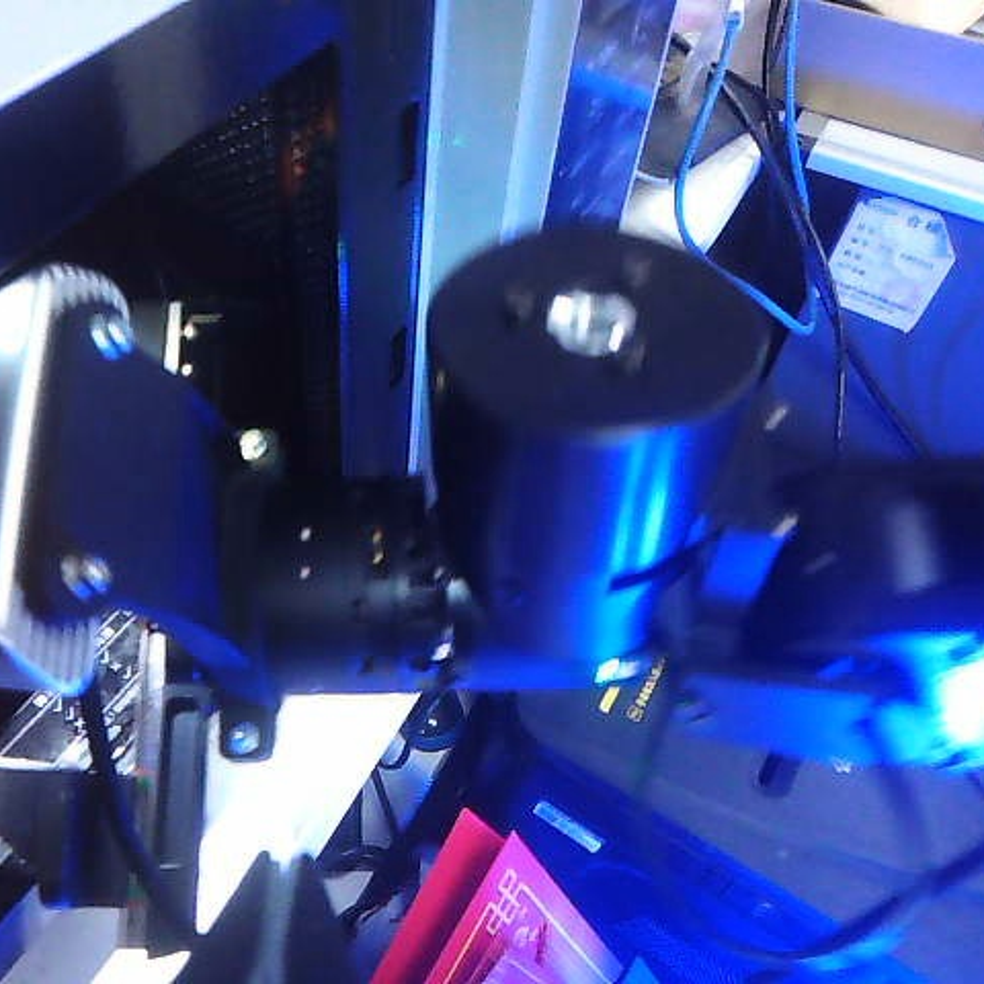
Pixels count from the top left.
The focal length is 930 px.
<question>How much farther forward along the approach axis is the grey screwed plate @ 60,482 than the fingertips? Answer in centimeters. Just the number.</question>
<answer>6.8</answer>
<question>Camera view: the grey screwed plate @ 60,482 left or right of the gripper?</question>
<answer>left</answer>
